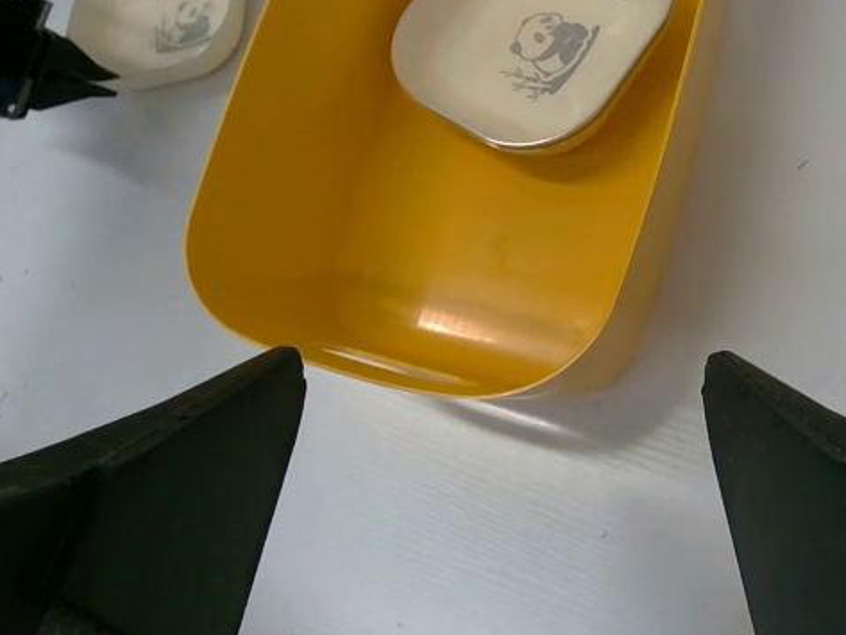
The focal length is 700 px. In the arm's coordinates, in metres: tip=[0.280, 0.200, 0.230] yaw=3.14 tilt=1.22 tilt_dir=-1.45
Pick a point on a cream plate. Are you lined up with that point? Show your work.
Cream plate: at (544, 4)
Going straight down, the gripper lands at: (663, 451)
Error right in the picture: about -0.048 m
Error up in the picture: about 0.253 m
Picture right, in the arm's axes = (cos(yaw), sin(yaw)) = (cos(3.14), sin(3.14)) = (-1.000, 0.002)
Picture up, in the arm's axes = (-sin(yaw), cos(yaw)) = (-0.002, -1.000)
Move = error right * picture right + error up * picture up = -0.048 * (-1.000, 0.002) + 0.253 * (-0.002, -1.000) = (0.047, -0.253) m
Goal = tip + move = (0.280, 0.200) + (0.047, -0.253) = (0.327, -0.053) m
Distance to move = sqrt(0.047^2 + (-0.253)^2) = 0.257 m
Lined up (within 0.02 m)? 0.257 >= 0.02, so no
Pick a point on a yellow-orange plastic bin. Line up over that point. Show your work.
Yellow-orange plastic bin: at (426, 262)
Going straight down, the gripper lands at: (663, 451)
Error right in the picture: about -0.127 m
Error up in the picture: about 0.109 m
Picture right, in the arm's axes = (cos(yaw), sin(yaw)) = (cos(3.14), sin(3.14)) = (-1.000, 0.002)
Picture up, in the arm's axes = (-sin(yaw), cos(yaw)) = (-0.002, -1.000)
Move = error right * picture right + error up * picture up = -0.127 * (-1.000, 0.002) + 0.109 * (-0.002, -1.000) = (0.127, -0.109) m
Goal = tip + move = (0.280, 0.200) + (0.127, -0.109) = (0.407, 0.091) m
Distance to move = sqrt(0.127^2 + (-0.109)^2) = 0.167 m
Lined up before the move (within 0.02 m)? 0.167 >= 0.02, so no
